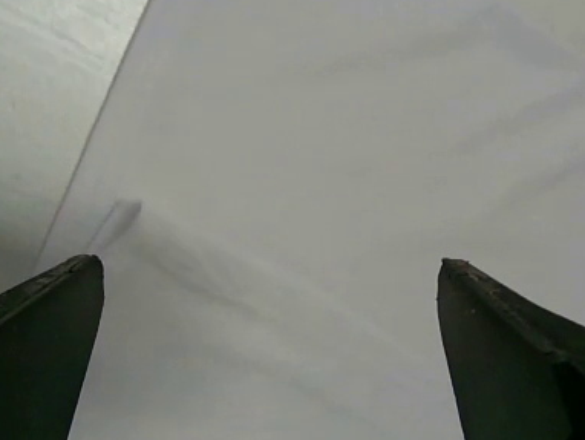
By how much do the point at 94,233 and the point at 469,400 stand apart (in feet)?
0.619

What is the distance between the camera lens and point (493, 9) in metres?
0.336

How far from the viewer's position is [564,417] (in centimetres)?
8.1

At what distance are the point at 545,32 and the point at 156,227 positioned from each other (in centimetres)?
25.6

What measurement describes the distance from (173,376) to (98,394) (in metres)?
0.036

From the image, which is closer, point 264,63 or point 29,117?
point 29,117

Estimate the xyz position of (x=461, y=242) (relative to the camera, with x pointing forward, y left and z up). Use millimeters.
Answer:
(359, -101, -14)

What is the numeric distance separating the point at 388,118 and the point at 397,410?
0.570 ft

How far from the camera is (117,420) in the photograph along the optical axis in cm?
28.6

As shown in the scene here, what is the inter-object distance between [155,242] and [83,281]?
0.141 metres

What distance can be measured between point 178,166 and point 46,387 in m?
0.167

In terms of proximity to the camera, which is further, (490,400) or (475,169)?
(475,169)

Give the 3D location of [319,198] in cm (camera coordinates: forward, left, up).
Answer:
(31.0, -1.4, 1.1)

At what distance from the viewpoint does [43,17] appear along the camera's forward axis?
9.38 inches

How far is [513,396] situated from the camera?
9.9cm

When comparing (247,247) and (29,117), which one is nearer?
(29,117)

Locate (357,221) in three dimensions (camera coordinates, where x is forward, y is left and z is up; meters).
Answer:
(0.323, -0.035, -0.001)

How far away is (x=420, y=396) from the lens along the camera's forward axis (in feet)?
1.210

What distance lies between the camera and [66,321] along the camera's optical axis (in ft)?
0.418

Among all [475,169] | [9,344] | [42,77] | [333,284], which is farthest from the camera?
[475,169]

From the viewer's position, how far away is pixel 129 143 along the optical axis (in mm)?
263

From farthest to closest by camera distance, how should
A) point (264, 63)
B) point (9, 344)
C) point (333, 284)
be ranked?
point (333, 284) > point (264, 63) > point (9, 344)

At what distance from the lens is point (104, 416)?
11.16 inches
